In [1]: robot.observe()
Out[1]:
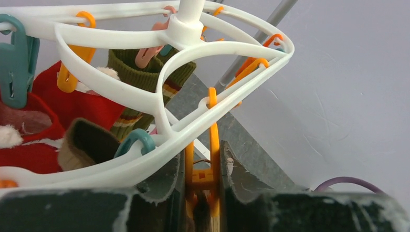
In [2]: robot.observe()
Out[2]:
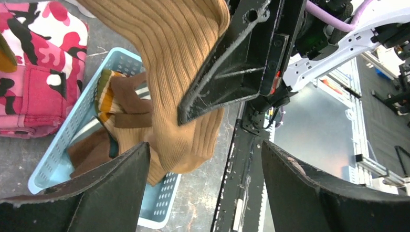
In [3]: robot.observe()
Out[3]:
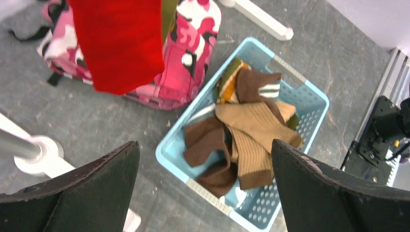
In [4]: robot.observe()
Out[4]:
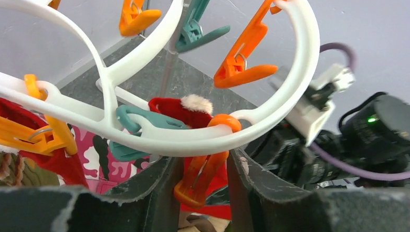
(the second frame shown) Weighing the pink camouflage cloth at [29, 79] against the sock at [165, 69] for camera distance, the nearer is the sock.
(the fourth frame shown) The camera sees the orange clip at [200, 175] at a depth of 11.4 centimetres.
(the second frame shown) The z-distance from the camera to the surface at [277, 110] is 68.5 centimetres.
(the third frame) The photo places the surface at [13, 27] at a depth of 41.2 centimetres.
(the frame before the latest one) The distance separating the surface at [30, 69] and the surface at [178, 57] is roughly 26.0 centimetres.
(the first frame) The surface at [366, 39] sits 59.0 centimetres from the camera.
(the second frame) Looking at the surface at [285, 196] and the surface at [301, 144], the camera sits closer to the surface at [285, 196].
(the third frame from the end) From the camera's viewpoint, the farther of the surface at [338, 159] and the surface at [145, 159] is the surface at [338, 159].
